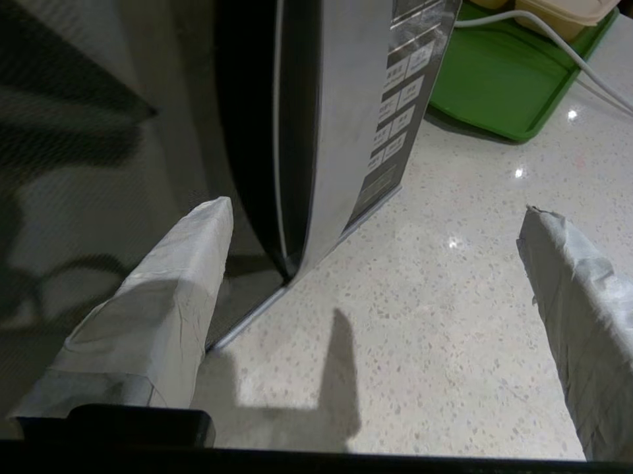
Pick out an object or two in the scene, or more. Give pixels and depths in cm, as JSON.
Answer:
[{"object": "green tray", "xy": [508, 79], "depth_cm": 47.4}]

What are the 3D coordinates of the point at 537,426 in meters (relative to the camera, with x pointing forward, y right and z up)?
(0.261, 0.140, -0.121)

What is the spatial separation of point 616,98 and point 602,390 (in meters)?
0.522

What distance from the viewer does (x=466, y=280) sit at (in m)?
0.324

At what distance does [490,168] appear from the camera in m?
0.402

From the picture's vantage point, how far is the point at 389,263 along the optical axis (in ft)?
1.077

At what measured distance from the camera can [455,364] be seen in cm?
28.3

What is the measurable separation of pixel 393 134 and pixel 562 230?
0.491 feet

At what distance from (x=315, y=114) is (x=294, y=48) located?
0.020 metres

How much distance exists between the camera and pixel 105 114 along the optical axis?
0.118 metres

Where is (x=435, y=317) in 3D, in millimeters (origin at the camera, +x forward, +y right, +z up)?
(303, 86, -58)

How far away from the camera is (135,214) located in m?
0.150

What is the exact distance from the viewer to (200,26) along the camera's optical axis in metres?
0.123

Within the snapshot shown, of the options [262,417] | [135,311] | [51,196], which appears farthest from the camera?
[262,417]

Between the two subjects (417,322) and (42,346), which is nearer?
(42,346)

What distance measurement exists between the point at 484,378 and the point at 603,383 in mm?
216

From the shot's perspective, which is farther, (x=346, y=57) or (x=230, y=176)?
(x=230, y=176)

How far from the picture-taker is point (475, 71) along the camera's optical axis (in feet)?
1.561
